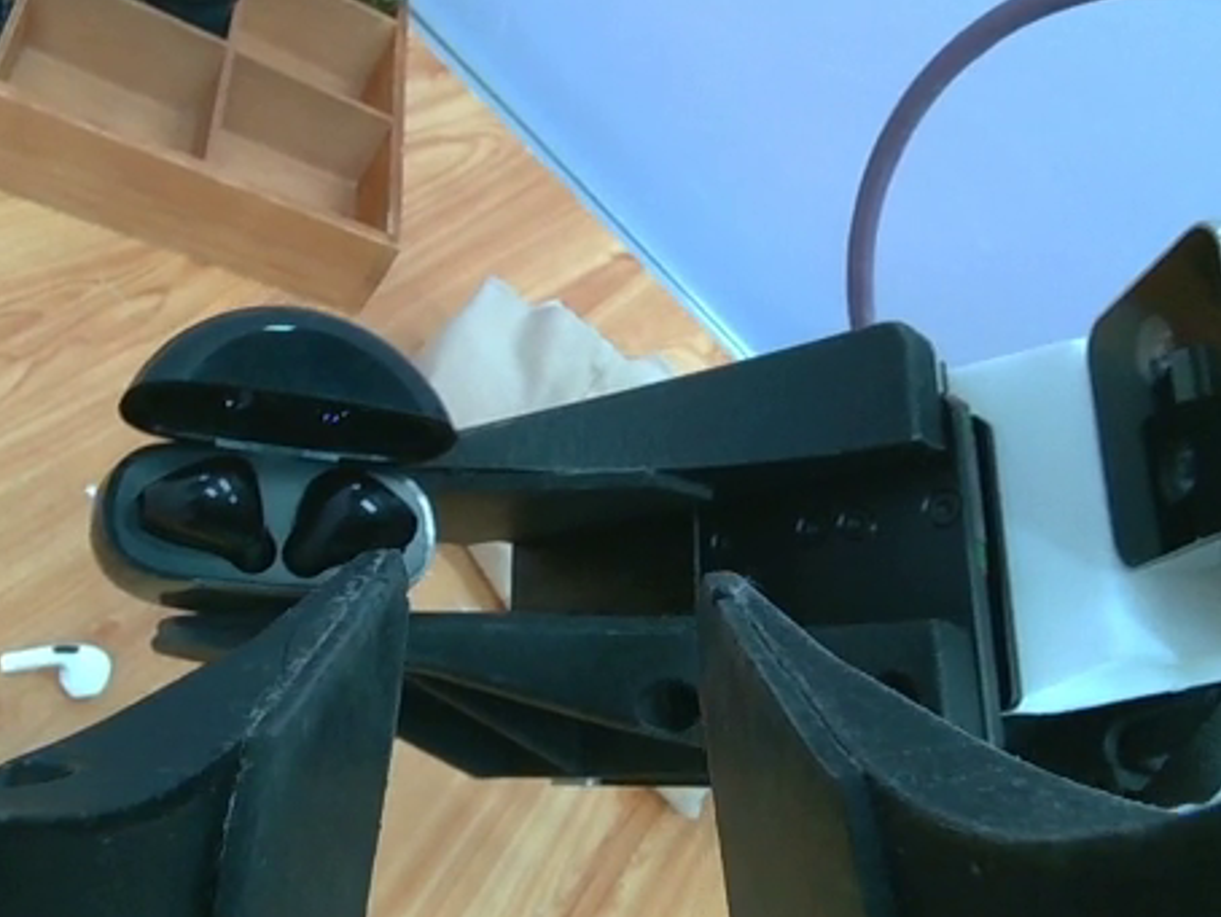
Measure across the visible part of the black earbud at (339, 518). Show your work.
Actual size: about 1.6 cm
Opposite edges: (292, 534), (402, 498)
Apparent size = sqrt((402 - 292)^2 + (534 - 498)^2) = 116 px
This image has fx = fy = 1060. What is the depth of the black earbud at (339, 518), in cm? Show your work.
Distance from the camera = focal length * actual size / apparent size = 1060 * 1.6 / 116 = 14.6 cm
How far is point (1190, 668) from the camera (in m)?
0.151
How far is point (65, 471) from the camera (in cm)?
37.9
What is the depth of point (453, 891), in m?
0.374
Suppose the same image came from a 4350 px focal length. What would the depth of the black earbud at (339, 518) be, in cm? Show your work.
Distance from the camera = focal length * actual size / apparent size = 4350 * 1.6 / 116 = 60.0 cm
